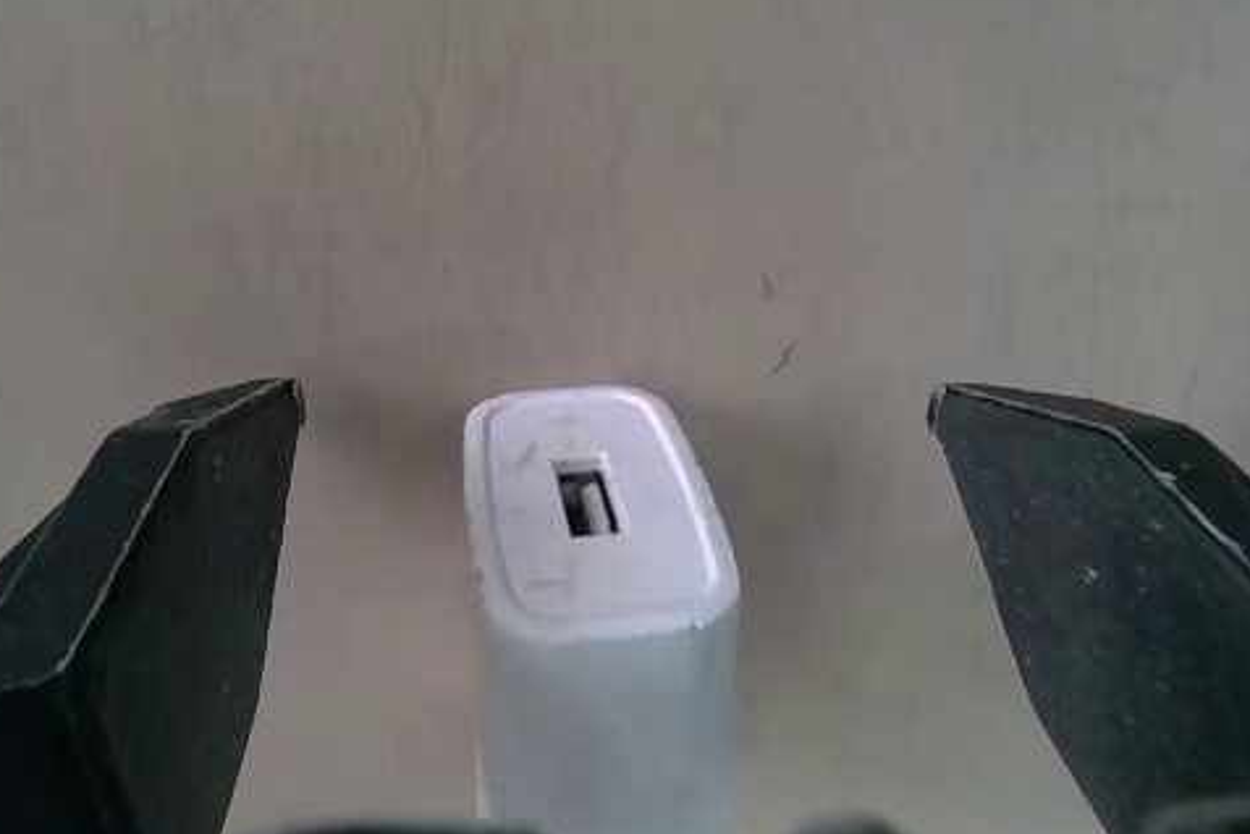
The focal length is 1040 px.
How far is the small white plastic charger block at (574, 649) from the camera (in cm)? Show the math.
Physical size ≈ 2.1 cm
Edges: (486, 654), (734, 642)
Size in the image = √((734 − 486)² + (654 − 642)²) = 248 px
Depth = focal length × physical size / size in the image = 1040 × 2.1 / 248 = 8.8 cm
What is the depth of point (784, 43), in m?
0.104
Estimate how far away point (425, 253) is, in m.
0.108
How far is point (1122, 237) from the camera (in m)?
0.117
